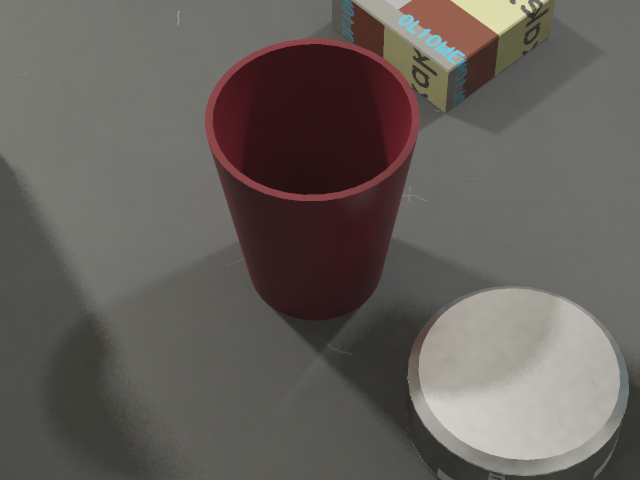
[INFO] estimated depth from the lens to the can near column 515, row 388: 58.9 centimetres
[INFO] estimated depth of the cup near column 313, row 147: 65.2 centimetres
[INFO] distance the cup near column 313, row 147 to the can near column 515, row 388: 13.8 centimetres
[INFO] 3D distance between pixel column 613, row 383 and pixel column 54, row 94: 30.0 centimetres
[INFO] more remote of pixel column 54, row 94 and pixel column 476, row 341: Pixel column 54, row 94
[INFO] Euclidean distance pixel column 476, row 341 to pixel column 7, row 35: 29.5 centimetres
